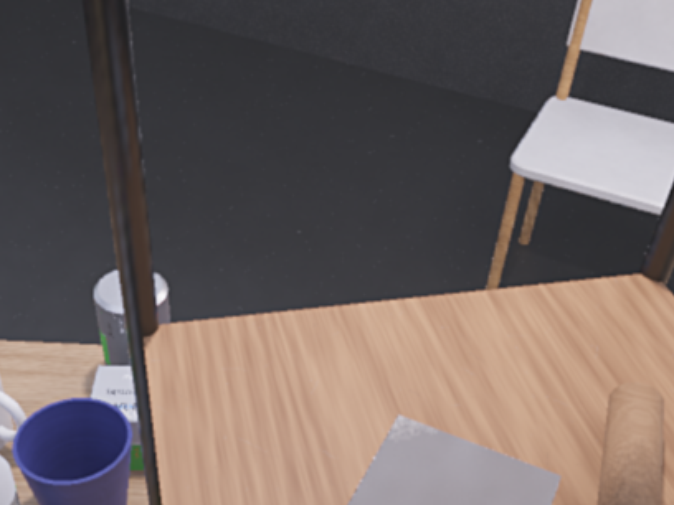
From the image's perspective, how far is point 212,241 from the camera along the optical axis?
2.440 meters

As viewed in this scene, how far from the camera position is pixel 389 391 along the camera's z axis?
403mm

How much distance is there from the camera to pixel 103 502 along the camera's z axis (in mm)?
649

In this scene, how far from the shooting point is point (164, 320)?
780mm

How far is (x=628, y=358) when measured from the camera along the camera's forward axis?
435mm

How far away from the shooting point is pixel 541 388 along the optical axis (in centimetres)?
41.2

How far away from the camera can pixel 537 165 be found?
77.92 inches
